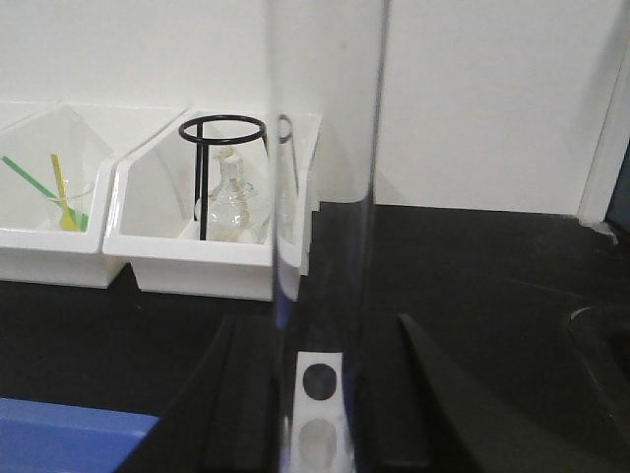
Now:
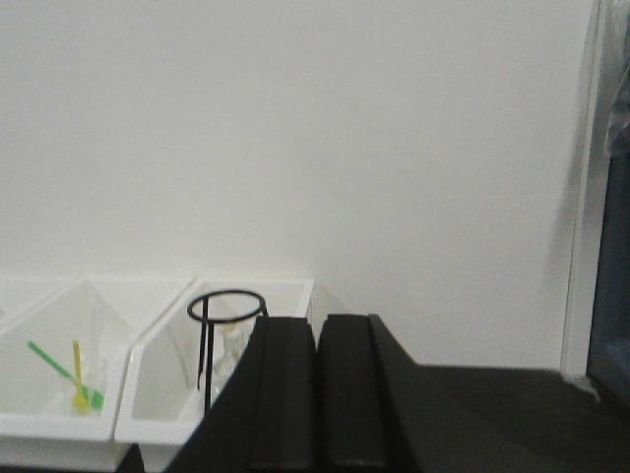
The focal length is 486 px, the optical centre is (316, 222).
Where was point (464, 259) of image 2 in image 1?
[490, 91]
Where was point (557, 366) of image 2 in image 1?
[575, 211]
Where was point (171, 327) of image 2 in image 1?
[161, 152]
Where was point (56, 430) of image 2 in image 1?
[40, 244]
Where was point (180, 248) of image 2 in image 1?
[170, 70]
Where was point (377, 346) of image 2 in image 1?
on the gripper
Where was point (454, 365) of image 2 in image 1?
[464, 209]
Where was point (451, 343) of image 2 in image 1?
[464, 186]
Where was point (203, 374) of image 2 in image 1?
[199, 202]
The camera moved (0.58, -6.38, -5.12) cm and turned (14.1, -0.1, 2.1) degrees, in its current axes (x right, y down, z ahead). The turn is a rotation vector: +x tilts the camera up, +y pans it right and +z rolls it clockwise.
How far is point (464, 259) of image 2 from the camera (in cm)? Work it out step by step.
In image 1: (490, 91)
Lens distortion: small
Corrected for the turn = (490, 91) rotated by (-14.1, 0.1, -2.1) degrees = (482, 208)
Parallax in y = 208 - 259 = -51 px
Pixels from centre = 208 - 222 = -14 px
Depth = (focal length * move down - pixels from centre * move ahead) / parallax = (486 * (-6.38) - (-14) * (-5.12)) / (-51) = (-3100.68 - 71.68) / (-51) = -3172.36 / (-51) = 62.2 cm
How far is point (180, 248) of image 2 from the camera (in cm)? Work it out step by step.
In image 1: (170, 70)
Lens distortion: small
Corrected for the turn = (170, 70) rotated by (-14.1, 0.1, -2.1) degrees = (174, 199)
Parallax in y = 199 - 248 = -49 px
Pixels from centre = 199 - 222 = -23 px
Depth = (focal length * move down - pixels from centre * move ahead) / parallax = (486 * (-6.38) - (-23) * (-5.12)) / (-49) = (-3100.68 - 117.76) / (-49) = -3218.44 / (-49) = 65.7 cm
